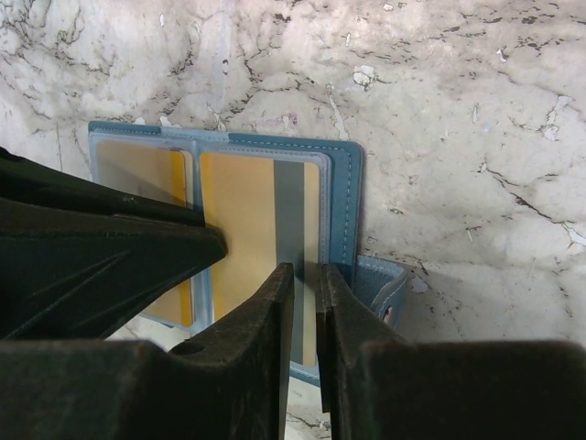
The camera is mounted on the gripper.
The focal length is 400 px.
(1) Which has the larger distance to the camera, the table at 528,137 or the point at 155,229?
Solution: That would be the point at 155,229.
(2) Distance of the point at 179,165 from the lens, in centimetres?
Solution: Maybe 17.7 cm.
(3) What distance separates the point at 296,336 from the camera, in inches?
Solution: Depth: 6.6 in.
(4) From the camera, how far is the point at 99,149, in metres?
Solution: Looks like 0.199 m.
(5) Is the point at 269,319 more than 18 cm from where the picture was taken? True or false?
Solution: False.
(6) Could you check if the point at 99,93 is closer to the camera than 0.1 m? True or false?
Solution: False.
